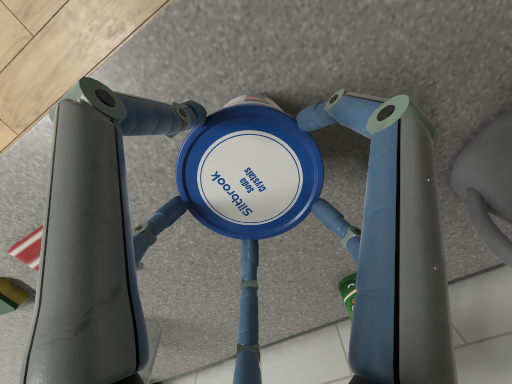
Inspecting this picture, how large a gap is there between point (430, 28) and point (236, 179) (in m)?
0.282

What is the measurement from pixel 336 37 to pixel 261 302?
1.550ft

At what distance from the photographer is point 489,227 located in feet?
0.833

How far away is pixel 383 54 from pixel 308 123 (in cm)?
20.8

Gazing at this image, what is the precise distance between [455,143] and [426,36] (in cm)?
15.0

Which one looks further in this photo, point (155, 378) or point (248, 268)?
point (155, 378)

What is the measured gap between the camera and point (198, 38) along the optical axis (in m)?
0.253

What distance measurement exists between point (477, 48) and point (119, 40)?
1.251 m

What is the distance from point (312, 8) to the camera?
0.241 metres

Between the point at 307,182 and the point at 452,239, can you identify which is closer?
the point at 307,182

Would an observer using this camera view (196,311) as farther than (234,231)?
Yes

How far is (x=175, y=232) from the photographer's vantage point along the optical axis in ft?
1.268

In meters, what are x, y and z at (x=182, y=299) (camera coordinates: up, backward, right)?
(-0.225, -0.473, -0.154)

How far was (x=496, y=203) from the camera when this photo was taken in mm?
273

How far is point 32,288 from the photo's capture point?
0.453 metres

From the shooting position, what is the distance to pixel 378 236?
1.84 inches

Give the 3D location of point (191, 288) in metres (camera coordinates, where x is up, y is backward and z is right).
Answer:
(-0.195, -0.457, -0.130)

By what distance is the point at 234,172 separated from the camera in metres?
0.165

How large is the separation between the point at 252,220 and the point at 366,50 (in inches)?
9.39

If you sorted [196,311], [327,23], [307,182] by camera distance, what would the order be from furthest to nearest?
[196,311] > [327,23] > [307,182]

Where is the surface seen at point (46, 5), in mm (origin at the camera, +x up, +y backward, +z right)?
(780, -948, -877)

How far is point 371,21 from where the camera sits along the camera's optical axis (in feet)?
0.810

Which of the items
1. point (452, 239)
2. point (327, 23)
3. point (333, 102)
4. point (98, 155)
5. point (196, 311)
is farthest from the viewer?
point (196, 311)
